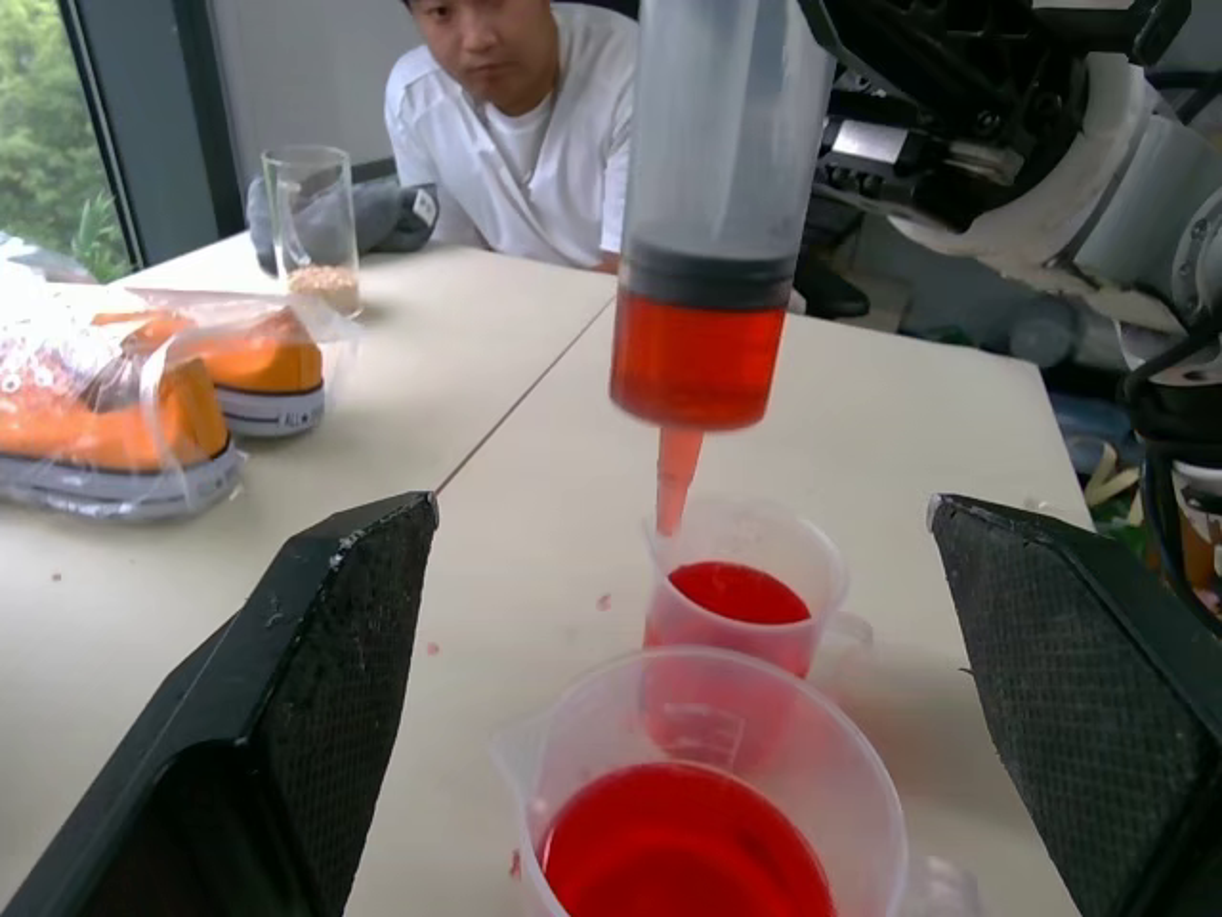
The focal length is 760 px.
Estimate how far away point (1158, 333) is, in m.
0.254
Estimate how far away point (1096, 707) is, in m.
0.066
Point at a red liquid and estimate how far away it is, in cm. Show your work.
Location: (659, 839)
Opposite edges: (545, 840), (804, 840)
Size in pixels = 804 - 545 = 259 px
Physical size ≈ 7.6 cm
Depth = focal length * physical size / size in pixels = 760 * 7.6 / 259 = 22.3 cm
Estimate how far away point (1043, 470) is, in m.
0.519
